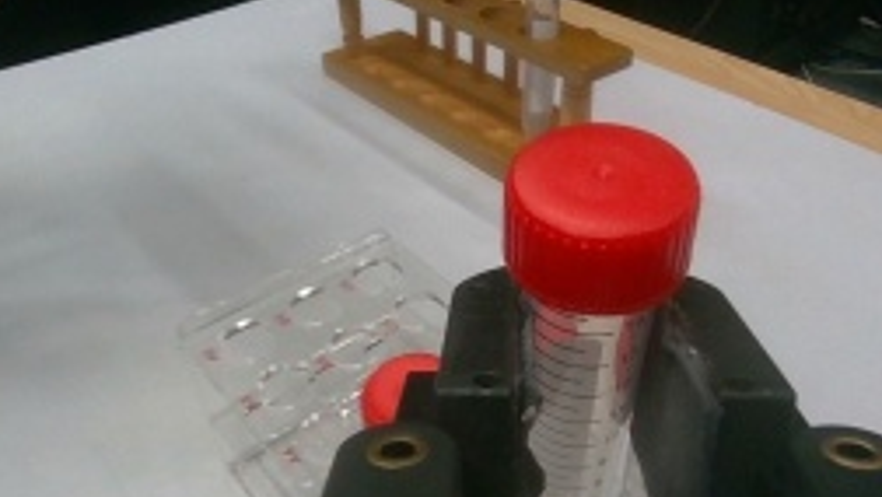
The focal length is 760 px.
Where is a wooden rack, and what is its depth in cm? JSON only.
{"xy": [442, 82], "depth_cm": 49.1}
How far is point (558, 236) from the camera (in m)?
0.07
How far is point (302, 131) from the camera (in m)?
0.47
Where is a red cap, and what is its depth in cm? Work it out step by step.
Location: (603, 180)
Opposite edges: (602, 124), (602, 313)
Span in pixels = 313 - 124 = 189 px
Actual span ≈ 1.9 cm
Distance = focal length · actual span / span in pixels = 760 · 1.9 / 189 = 7.6 cm
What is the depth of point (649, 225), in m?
0.07
